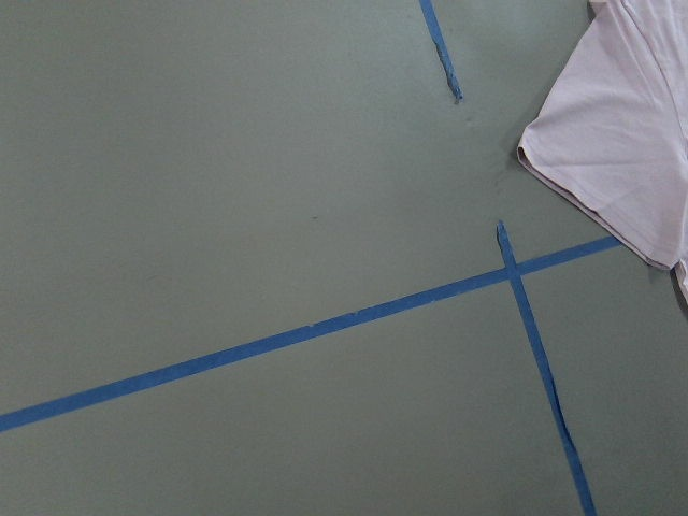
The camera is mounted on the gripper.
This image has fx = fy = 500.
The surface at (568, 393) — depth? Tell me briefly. Roughly 39.6 cm.
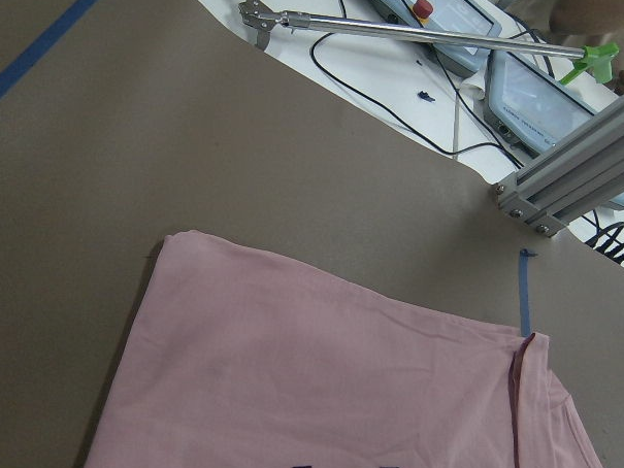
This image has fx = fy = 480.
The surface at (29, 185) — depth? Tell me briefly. Roughly 25.3 cm.
